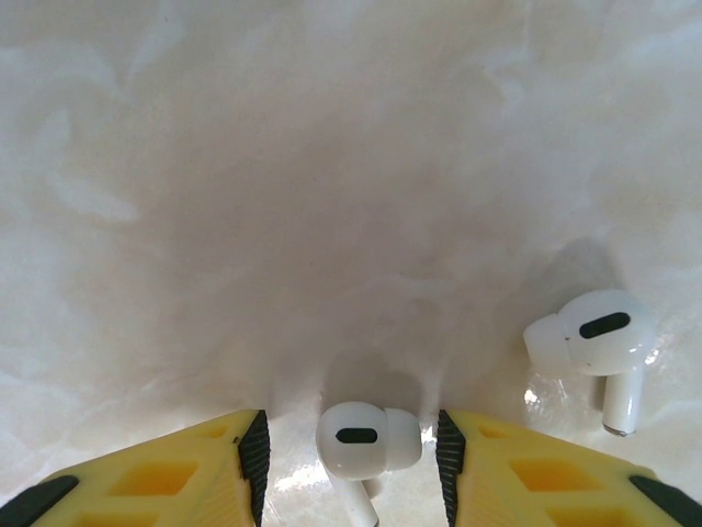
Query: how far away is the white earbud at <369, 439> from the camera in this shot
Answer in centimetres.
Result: That's 8.5 centimetres.
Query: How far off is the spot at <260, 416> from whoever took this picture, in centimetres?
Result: Its depth is about 8.8 centimetres.
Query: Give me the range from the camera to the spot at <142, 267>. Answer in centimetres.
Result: 9.3 centimetres.
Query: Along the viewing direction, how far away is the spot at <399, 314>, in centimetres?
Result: I'd estimate 9.1 centimetres.
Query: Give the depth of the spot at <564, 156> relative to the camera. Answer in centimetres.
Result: Close to 8.1 centimetres.
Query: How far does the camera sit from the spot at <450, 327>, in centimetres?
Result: 9.1 centimetres.
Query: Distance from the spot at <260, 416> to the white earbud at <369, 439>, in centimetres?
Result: Roughly 2.3 centimetres.
